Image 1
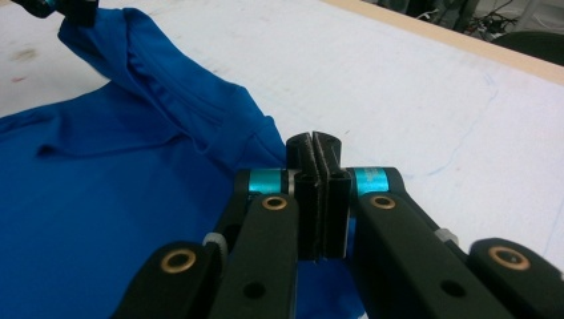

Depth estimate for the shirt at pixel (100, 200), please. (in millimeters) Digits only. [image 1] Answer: 202
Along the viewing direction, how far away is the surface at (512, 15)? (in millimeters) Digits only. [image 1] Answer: 1627
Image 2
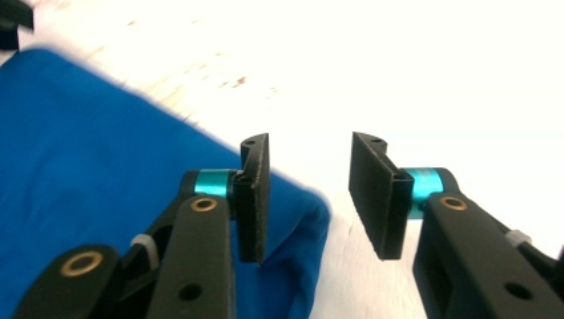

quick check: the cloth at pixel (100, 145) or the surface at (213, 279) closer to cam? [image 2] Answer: surface at (213, 279)
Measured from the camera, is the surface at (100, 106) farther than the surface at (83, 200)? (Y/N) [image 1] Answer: Y
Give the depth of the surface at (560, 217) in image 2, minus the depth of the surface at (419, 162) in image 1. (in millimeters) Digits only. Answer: -62
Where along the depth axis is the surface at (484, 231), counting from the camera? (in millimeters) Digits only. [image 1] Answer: 182
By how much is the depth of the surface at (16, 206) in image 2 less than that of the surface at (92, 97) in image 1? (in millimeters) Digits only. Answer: 84
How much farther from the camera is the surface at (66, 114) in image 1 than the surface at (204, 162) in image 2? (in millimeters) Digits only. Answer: 64
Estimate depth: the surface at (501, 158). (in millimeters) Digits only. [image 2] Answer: 181
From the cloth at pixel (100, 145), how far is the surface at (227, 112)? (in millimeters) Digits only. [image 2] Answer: 97
